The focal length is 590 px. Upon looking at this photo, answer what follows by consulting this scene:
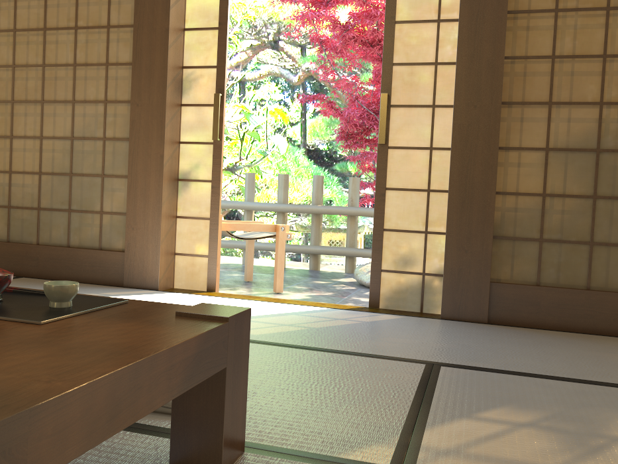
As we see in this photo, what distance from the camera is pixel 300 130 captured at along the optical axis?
9.81 m

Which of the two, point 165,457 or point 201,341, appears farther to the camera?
point 165,457

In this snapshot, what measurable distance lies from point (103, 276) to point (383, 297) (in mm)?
1874

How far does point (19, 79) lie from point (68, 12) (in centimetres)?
59

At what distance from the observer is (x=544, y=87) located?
3.20 m

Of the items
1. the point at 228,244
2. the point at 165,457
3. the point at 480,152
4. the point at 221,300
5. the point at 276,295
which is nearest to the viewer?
the point at 165,457

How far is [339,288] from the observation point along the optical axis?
5.10 m

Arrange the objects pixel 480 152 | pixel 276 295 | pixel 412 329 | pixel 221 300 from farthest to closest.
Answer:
pixel 276 295 > pixel 221 300 > pixel 480 152 > pixel 412 329

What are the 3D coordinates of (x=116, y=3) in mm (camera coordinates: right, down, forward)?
(-1288, -1526, 3928)

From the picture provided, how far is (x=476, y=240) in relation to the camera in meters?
3.23

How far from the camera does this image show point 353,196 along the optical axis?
20.5ft

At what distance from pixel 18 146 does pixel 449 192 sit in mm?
3012

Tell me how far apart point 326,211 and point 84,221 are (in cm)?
278

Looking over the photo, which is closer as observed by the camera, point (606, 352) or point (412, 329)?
point (606, 352)

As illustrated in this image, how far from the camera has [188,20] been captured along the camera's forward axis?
390 cm

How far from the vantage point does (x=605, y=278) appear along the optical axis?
3.14m

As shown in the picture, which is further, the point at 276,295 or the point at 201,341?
the point at 276,295

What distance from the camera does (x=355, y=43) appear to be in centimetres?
613

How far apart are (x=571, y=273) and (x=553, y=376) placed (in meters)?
1.14

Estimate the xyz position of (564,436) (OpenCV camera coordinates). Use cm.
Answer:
(71, 56, 162)

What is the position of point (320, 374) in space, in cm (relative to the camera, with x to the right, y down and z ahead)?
(4, 51, 209)

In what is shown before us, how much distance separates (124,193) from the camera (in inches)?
156

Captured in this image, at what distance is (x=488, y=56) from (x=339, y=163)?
664 centimetres
